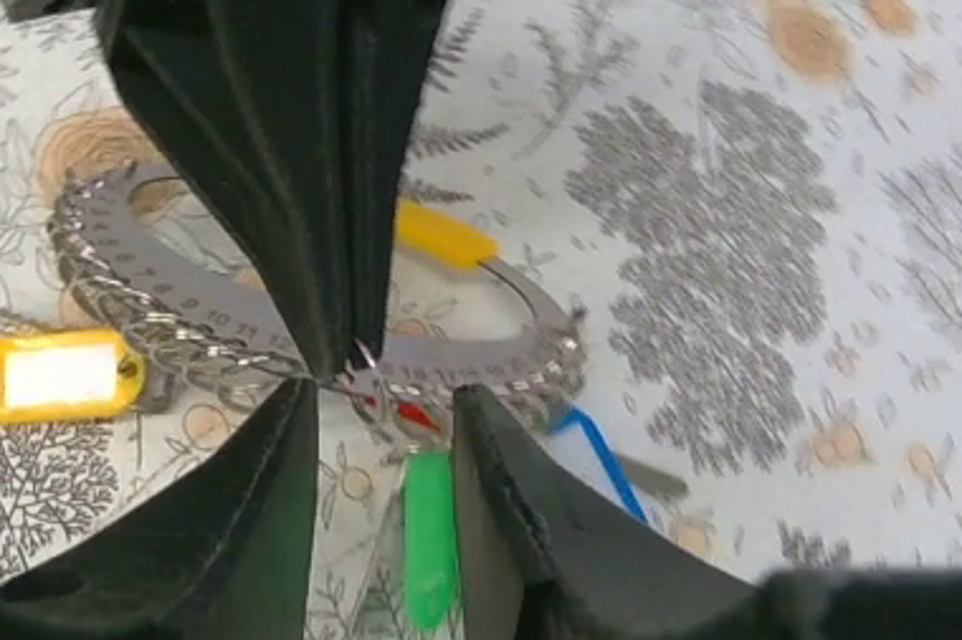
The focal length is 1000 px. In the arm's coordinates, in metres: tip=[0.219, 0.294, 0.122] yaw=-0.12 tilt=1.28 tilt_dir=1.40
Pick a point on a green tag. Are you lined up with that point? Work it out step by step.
Green tag: at (426, 476)
Where the gripper would land if it went straight down: (318, 529)
Offset right in the picture ≈ 0.026 m
Offset up in the picture ≈ 0.011 m
Picture right, in the arm's axes = (cos(yaw), sin(yaw)) = (cos(-0.12), sin(-0.12)) = (0.993, -0.120)
Picture up, in the arm's axes = (-sin(yaw), cos(yaw)) = (0.120, 0.993)
Move = offset right × picture right + offset up × picture up = 0.026 × (0.993, -0.120) + 0.011 × (0.120, 0.993) = (0.027, 0.008) m
Goal = tip + move = (0.219, 0.294) + (0.027, 0.008) = (0.246, 0.302) m
Distance to move = √(0.027² + 0.008²) = 0.028 m
Lined up (within 0.02 m)? 0.028 ≥ 0.02, so no
